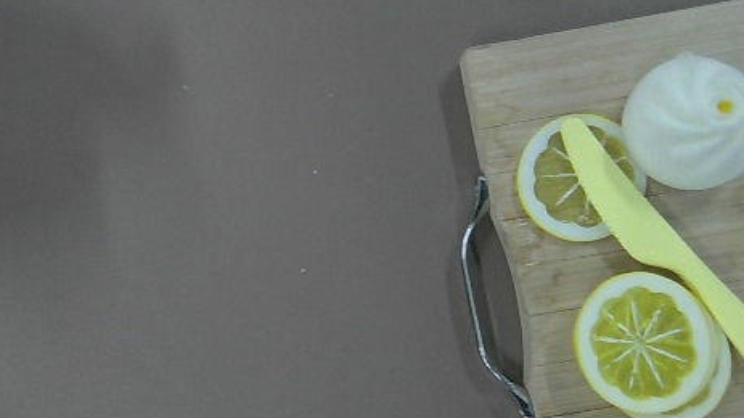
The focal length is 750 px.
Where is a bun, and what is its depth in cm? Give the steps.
Pixel: (694, 121)
Opposite edges: (664, 61), (725, 182)
Size in pixels = sqrt((725 - 664)^2 + (182 - 61)^2) = 136 px
True size ≈ 5.8 cm
Depth = focal length * true size / size in pixels = 750 * 5.8 / 136 = 32.0 cm
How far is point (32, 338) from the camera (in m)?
0.363
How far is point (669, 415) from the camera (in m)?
0.322
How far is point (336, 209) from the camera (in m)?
0.365
